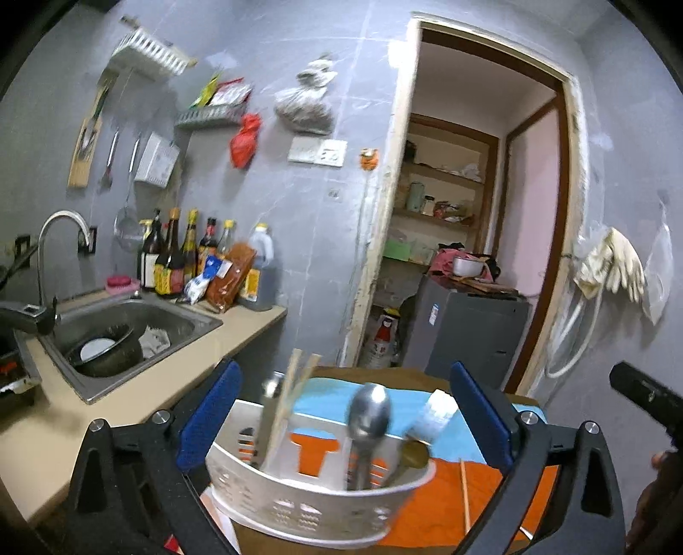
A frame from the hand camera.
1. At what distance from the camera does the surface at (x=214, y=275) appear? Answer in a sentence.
I'd say 70.7 centimetres.
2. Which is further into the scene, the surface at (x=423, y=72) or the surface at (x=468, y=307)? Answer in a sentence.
The farther one is the surface at (x=423, y=72).
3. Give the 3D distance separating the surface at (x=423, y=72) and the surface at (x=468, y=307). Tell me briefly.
Best guess: 174.8 centimetres.
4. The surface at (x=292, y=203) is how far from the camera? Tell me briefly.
Roughly 76.5 centimetres from the viewpoint.
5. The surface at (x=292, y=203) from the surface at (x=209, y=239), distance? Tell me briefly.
Around 29.7 centimetres.
